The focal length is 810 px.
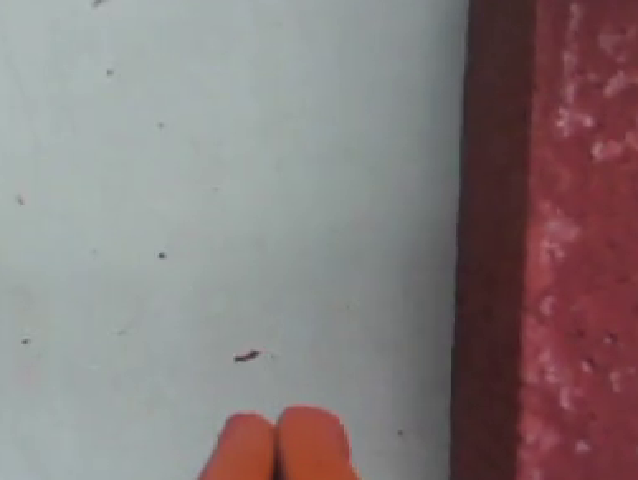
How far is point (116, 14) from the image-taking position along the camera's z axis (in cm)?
17.0

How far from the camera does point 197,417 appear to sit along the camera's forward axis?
6.57 inches

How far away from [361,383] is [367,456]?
0.049ft

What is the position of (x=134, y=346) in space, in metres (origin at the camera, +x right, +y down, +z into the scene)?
(-0.038, 0.022, 0.167)

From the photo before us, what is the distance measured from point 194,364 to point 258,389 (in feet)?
0.047

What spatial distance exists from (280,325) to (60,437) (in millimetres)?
51

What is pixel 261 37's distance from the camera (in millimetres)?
171

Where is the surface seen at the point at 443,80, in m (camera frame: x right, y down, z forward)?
(0.026, -0.033, 0.171)

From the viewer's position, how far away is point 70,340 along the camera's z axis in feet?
0.548

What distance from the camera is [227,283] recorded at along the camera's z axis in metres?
0.168

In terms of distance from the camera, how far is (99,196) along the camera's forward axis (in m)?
0.168

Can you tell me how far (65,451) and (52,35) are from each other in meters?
0.086

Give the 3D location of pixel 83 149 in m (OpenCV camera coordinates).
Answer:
(-0.049, -0.019, 0.169)

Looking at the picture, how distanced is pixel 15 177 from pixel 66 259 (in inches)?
0.79

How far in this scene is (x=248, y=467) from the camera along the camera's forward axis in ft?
0.315

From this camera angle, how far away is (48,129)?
0.553 feet

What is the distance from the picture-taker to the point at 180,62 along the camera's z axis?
170 mm

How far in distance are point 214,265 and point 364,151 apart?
0.039 m
